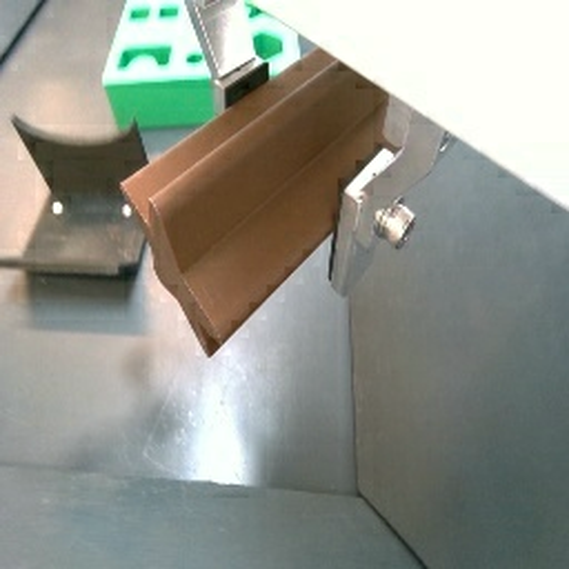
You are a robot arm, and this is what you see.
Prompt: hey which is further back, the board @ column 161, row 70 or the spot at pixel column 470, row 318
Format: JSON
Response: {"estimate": "board @ column 161, row 70"}

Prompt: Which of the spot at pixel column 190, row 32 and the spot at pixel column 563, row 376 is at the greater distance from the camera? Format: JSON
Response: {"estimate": "spot at pixel column 190, row 32"}

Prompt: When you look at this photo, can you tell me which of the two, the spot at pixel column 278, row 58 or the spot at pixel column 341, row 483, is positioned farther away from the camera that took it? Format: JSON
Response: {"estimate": "spot at pixel column 278, row 58"}

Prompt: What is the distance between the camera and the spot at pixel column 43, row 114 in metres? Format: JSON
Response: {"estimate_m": 0.451}

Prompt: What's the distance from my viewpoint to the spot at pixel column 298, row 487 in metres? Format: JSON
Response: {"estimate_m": 0.254}

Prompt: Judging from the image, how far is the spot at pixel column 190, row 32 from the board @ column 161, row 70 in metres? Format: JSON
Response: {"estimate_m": 0.067}

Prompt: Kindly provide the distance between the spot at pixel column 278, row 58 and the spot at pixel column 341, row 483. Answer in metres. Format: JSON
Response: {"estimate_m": 0.348}

